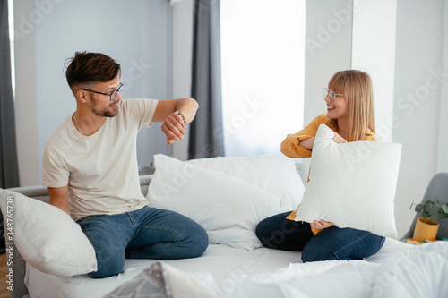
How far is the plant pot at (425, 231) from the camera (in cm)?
196.6
